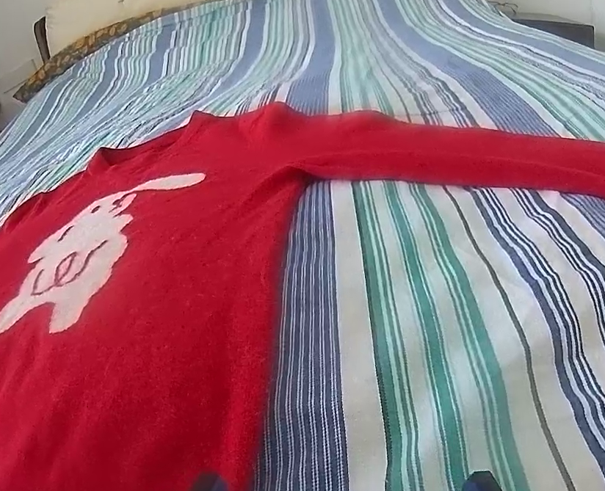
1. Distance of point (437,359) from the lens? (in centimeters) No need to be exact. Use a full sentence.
The depth of point (437,359) is 17 cm.
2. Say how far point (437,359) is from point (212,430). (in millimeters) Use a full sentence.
The estimated distance from point (212,430) to point (437,359) is 93 mm.
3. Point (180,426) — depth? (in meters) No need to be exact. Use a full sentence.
The range from the camera to point (180,426) is 0.17 m.
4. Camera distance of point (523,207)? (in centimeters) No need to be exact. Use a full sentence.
The range from the camera to point (523,207) is 26 cm.
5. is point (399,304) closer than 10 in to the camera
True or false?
true
